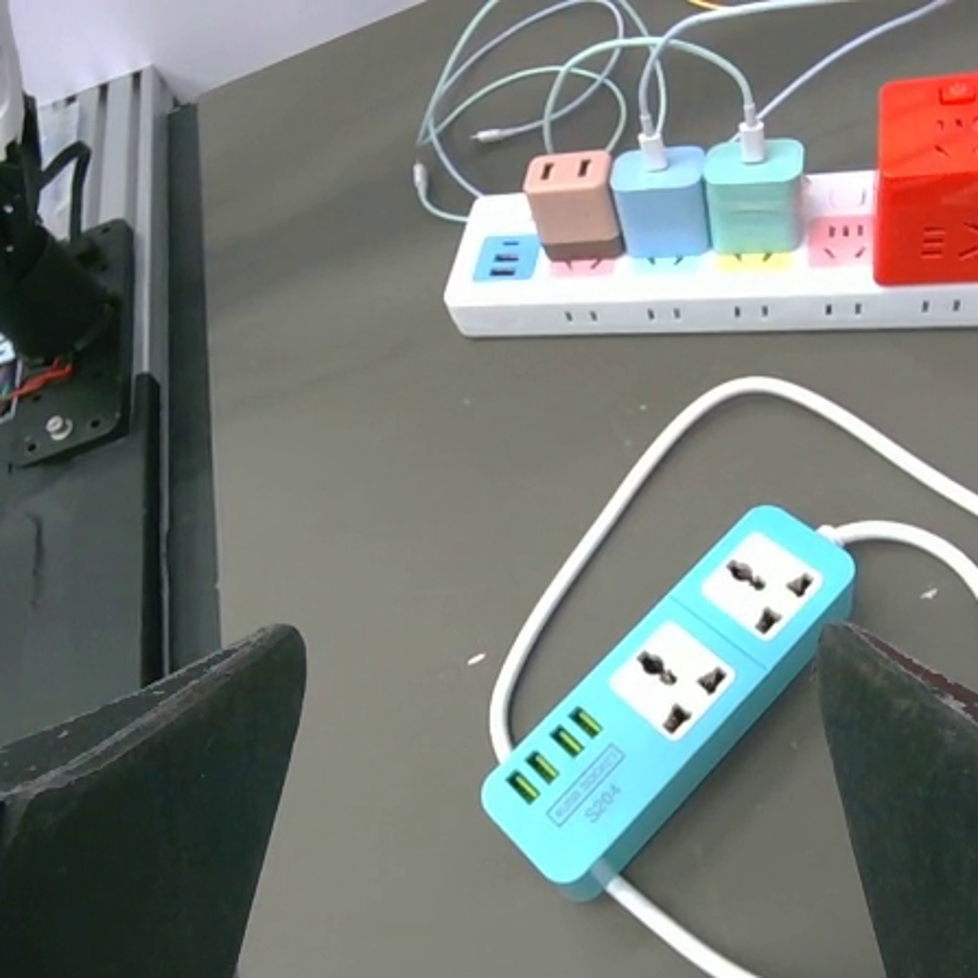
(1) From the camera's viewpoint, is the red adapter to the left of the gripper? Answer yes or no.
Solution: no
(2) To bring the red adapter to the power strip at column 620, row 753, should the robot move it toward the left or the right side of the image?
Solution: left
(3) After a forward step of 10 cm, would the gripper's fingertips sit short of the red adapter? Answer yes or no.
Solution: yes
